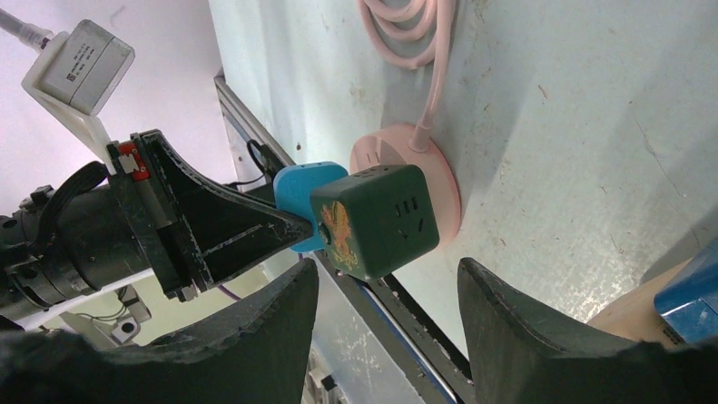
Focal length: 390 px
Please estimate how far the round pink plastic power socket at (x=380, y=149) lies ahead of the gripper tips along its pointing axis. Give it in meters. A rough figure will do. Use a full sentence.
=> Ignoring sideways offset, the round pink plastic power socket at (x=380, y=149) is ahead of the fingertips along the approach axis by 0.13 meters.
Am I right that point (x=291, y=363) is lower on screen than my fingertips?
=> Yes.
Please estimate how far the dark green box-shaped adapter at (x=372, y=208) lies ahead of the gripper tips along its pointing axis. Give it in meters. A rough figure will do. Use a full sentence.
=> Ignoring sideways offset, the dark green box-shaped adapter at (x=372, y=208) is ahead of the fingertips along the approach axis by 0.06 meters.
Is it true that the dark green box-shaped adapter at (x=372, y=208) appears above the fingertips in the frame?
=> Yes.
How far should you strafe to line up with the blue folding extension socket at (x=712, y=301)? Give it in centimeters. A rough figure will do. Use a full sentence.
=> In the left-right direction, the blue folding extension socket at (x=712, y=301) is displaced from the claw by 9 centimeters to the right.
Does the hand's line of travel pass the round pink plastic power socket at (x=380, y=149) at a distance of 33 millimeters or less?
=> No
